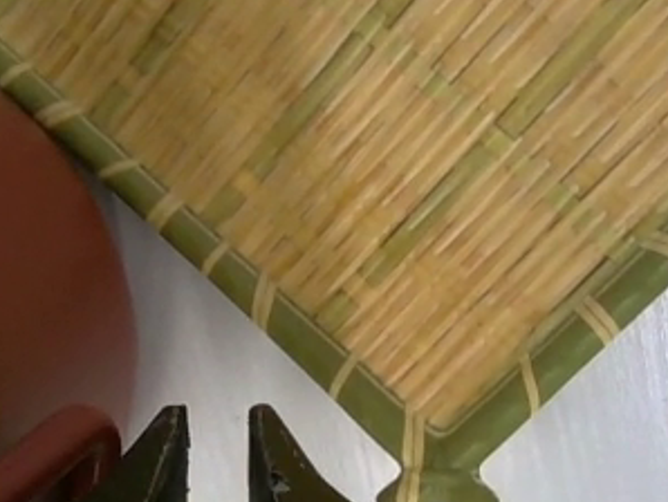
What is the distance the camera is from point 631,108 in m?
0.183

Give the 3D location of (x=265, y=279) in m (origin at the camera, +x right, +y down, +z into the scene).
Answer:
(-0.015, 0.006, 0.195)

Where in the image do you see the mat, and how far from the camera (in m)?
[413, 93], 0.189 m

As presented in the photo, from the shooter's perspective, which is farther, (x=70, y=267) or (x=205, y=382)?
(x=205, y=382)

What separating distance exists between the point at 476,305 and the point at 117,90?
9.2cm

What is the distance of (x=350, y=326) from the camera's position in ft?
0.627

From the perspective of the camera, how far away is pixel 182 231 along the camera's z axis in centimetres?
19.6

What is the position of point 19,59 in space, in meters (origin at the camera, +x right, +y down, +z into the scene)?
(-0.071, -0.044, 0.195)

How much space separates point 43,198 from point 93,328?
28 mm

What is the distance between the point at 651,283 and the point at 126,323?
0.110 meters

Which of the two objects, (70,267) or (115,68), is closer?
(70,267)

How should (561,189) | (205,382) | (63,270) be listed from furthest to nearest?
(205,382)
(561,189)
(63,270)

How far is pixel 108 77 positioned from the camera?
19.5 cm

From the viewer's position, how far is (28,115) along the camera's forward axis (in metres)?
0.195

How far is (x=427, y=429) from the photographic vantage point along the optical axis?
0.601 ft

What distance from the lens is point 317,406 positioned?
0.207 meters

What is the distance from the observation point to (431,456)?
7.11 inches

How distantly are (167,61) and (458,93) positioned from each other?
63 millimetres
